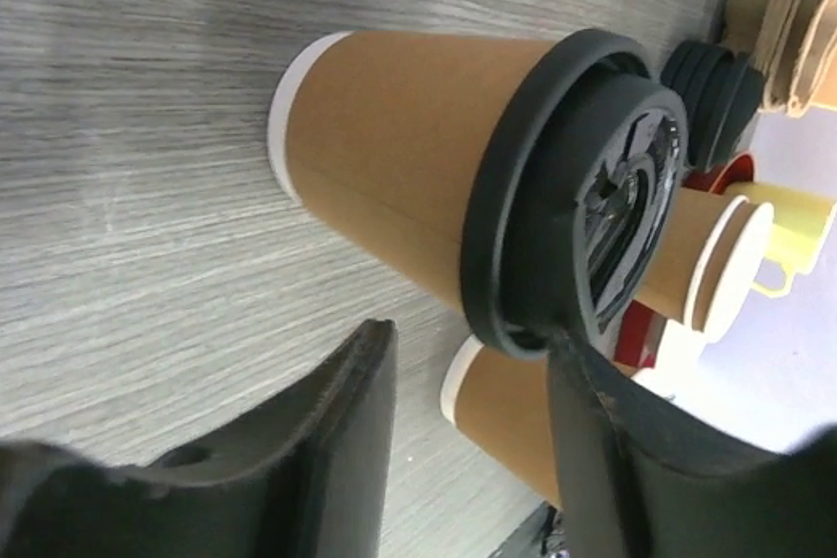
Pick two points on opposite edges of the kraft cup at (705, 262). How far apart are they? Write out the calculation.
Real size ≈ 7.5 cm
Edges: (680, 322), (733, 197)
Size in the image = √((733 − 680)² + (322 − 197)²) = 136 px
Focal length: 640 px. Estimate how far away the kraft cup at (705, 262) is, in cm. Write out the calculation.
Depth = focal length × real size ÷ size in the image = 640 × 7.5 ÷ 136 = 35.3 cm
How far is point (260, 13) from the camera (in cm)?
17.6
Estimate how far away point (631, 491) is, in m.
0.064
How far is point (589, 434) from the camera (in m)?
0.087
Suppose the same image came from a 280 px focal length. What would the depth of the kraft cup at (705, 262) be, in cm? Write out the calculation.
Depth = focal length × real size ÷ size in the image = 280 × 7.5 ÷ 136 = 15.4 cm
